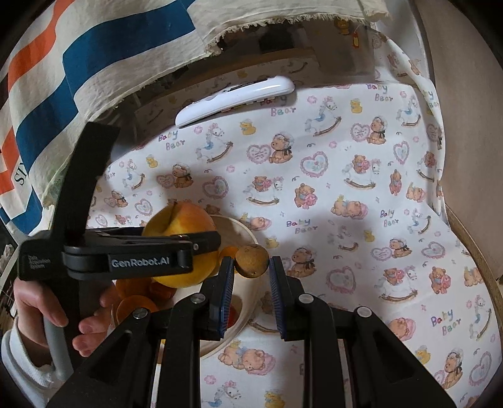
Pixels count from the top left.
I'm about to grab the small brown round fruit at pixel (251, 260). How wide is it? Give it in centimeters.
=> The small brown round fruit at pixel (251, 260): about 2.0 cm.
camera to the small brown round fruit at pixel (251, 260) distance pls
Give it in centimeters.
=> The camera is 11.3 cm from the small brown round fruit at pixel (251, 260).
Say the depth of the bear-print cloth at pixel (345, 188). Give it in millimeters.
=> The bear-print cloth at pixel (345, 188) sits about 225 mm away.
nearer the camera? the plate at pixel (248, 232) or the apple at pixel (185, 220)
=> It's the apple.
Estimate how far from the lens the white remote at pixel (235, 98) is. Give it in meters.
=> That's 0.172 m.
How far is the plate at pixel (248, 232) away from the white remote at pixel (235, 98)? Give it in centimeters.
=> Straight line: 14.2 cm.
